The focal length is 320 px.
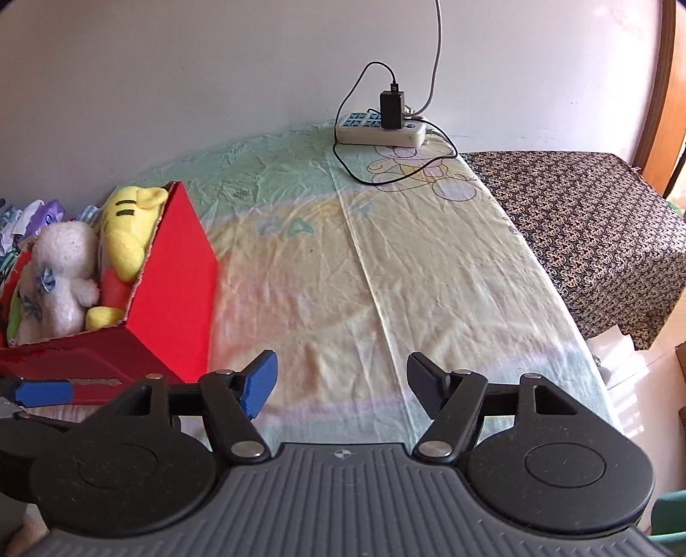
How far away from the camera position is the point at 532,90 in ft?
2.060

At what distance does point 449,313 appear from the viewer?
311mm

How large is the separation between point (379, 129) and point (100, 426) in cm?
58.7

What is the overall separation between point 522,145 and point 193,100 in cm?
85.7

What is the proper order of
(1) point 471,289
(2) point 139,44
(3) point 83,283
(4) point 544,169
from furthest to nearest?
(4) point 544,169 > (2) point 139,44 > (1) point 471,289 > (3) point 83,283

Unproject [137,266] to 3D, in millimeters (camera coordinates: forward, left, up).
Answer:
(214, 163, 9)

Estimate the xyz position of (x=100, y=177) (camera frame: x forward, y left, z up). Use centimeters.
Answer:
(63.0, 64.0, 26.6)

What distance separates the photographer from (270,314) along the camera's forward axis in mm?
336

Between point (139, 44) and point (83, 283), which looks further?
point (139, 44)

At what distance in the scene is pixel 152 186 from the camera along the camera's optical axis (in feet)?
1.957

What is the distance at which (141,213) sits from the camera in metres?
0.237

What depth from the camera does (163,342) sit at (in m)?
0.226

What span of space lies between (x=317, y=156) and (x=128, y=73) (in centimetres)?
48.5

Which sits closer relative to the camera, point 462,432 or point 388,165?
point 462,432

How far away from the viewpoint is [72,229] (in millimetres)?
216

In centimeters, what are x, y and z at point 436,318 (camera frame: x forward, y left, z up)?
(30.8, -9.1, -4.0)

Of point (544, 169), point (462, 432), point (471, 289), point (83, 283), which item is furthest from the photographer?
point (544, 169)

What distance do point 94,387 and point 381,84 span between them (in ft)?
2.421

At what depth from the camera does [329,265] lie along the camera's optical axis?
0.374 metres

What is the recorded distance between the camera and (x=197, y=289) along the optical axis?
1.037 feet

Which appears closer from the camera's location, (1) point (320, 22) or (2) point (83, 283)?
(2) point (83, 283)

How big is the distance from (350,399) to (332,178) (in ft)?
1.177

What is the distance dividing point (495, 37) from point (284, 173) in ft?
1.949
